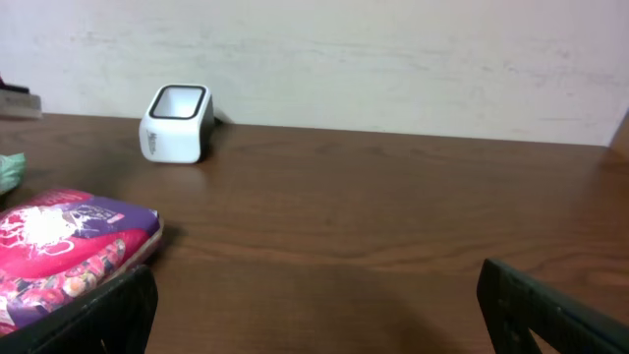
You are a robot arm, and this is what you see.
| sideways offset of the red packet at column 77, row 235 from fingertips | 19.5 cm to the left |
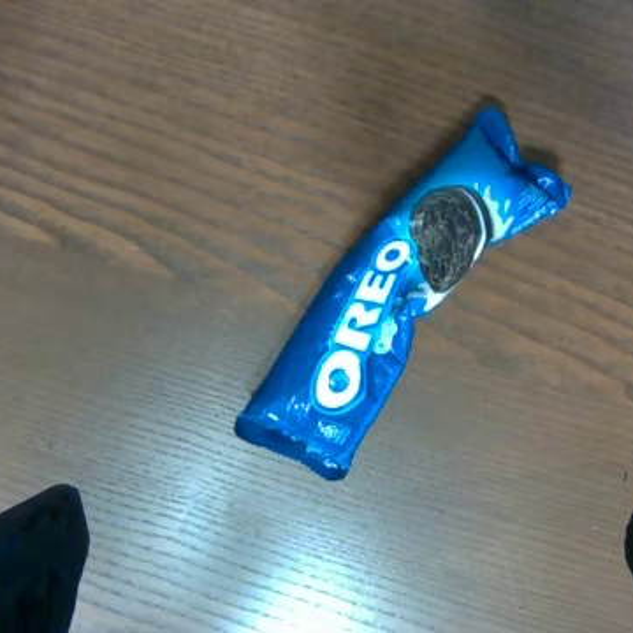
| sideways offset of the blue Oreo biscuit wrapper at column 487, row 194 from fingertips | 6.1 cm to the right |
